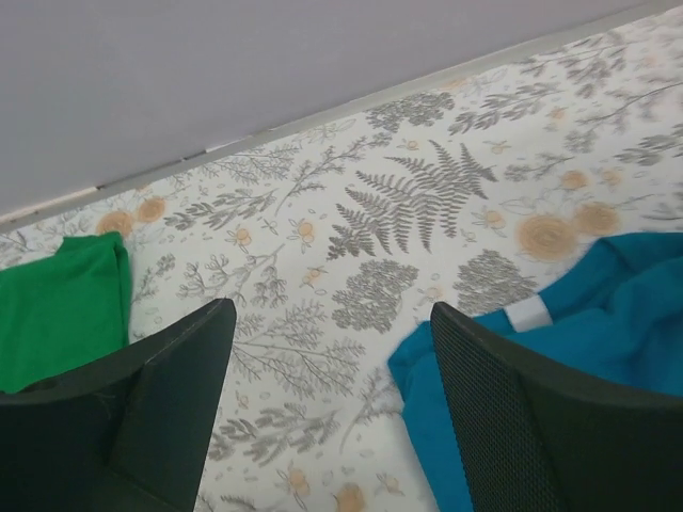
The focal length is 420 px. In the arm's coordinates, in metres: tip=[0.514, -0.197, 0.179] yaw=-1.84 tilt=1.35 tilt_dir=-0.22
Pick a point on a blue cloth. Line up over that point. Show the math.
Blue cloth: at (598, 309)
Where the gripper would land: (378, 390)
Gap right in the image ≈ 0.143 m
Gap up in the image ≈ 0.039 m
Image right, in the arm's axes = (cos(yaw), sin(yaw)) = (cos(-1.84), sin(-1.84)) = (-0.266, -0.964)
Image up, in the arm's axes = (-sin(yaw), cos(yaw)) = (0.964, -0.266)
Move = gap right · image right + gap up · image up = 0.143 · (-0.266, -0.964) + 0.039 · (0.964, -0.266) = (0.000, -0.148) m
Target = tip + move = (0.514, -0.197) + (0.000, -0.148) = (0.514, -0.345) m
Length of the move = √(0.000² + (-0.148)²) = 0.148 m
Already lined up (within 0.02 m)? 0.148 ≥ 0.02, so no
